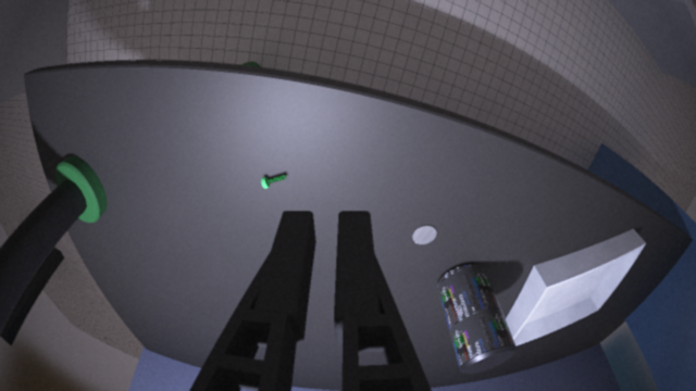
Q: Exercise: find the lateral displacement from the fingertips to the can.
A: right 0.138 m
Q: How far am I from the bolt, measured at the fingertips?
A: 0.143 m
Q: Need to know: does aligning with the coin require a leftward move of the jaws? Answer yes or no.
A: no
